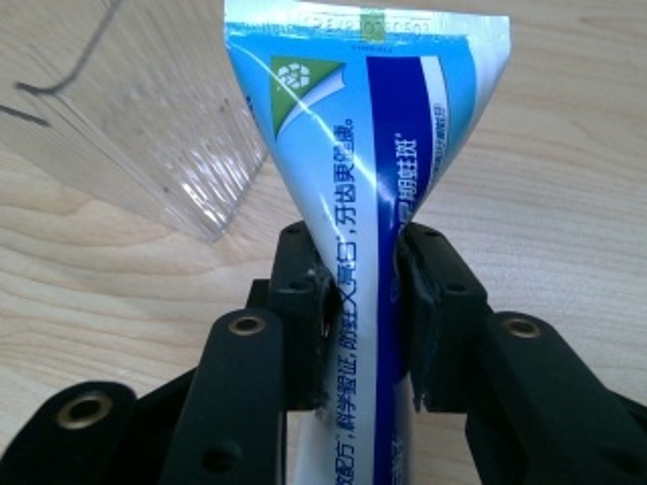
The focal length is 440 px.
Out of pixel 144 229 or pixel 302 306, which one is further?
pixel 144 229

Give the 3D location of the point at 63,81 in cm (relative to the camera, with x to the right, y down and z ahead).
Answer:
(-6.0, -3.7, 10.0)

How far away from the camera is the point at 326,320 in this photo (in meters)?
0.08

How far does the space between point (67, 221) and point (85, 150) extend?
0.307ft

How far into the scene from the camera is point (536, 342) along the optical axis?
0.07 meters

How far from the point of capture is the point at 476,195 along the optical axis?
18.9 cm

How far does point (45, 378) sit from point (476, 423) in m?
0.18

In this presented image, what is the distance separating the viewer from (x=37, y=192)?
22.3cm

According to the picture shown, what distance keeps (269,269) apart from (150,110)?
8.5 cm

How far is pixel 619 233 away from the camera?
0.17 m

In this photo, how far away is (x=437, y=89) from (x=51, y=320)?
19.5cm

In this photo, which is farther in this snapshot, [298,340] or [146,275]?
[146,275]

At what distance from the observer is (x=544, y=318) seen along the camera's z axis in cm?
16.7

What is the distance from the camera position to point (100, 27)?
4.03 inches

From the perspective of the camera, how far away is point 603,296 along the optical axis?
16.7 centimetres

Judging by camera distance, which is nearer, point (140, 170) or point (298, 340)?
point (298, 340)

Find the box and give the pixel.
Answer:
[126,112]

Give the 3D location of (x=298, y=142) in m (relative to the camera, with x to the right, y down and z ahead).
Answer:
(-0.004, -0.017, 0.077)
